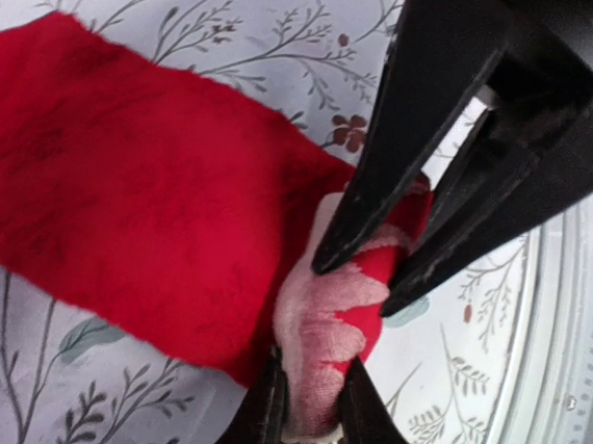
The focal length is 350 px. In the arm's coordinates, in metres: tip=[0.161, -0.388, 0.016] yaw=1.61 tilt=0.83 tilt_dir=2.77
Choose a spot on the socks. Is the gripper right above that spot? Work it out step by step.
Socks: pixel (136, 205)
Spot straight below the gripper: (311, 368)
Offset right in the picture ≈ -0.051 m
Offset up in the picture ≈ 0.044 m
Picture right, in the arm's axes = (cos(yaw), sin(yaw)) = (cos(1.61), sin(1.61)) = (-0.039, 0.999)
Picture up, in the arm's axes = (-sin(yaw), cos(yaw)) = (-0.999, -0.039)
Move = offset right × picture right + offset up × picture up = -0.051 × (-0.039, 0.999) + 0.044 × (-0.999, -0.039) = (-0.042, -0.053) m
New position = tip + move = (0.161, -0.388) + (-0.042, -0.053) = (0.119, -0.441) m
Length of the move = √((-0.042)² + (-0.053)²) = 0.068 m
Lined up (within 0.02 m)? 0.068 ≥ 0.02, so no
